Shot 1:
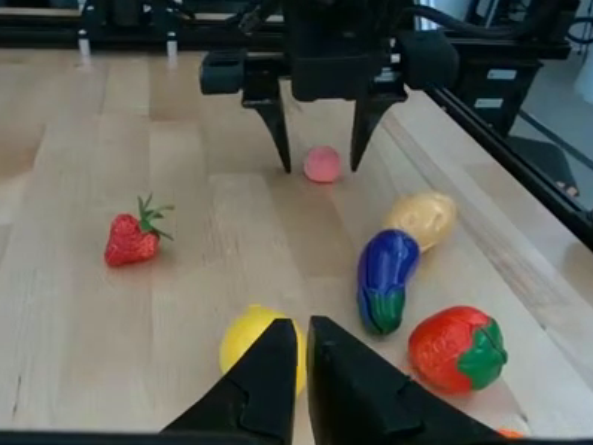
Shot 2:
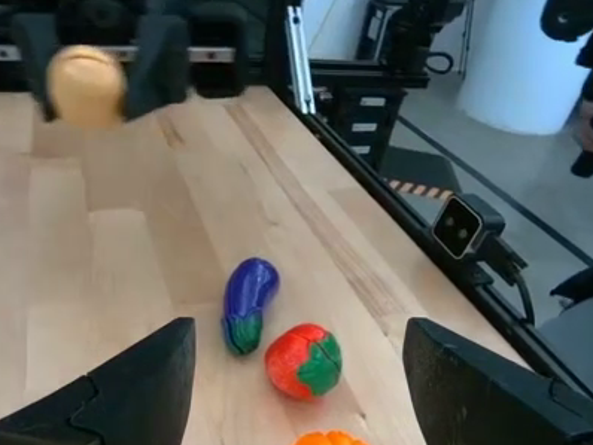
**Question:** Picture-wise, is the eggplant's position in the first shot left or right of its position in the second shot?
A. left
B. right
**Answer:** B

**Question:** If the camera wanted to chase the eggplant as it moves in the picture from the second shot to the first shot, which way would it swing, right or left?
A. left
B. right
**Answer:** B

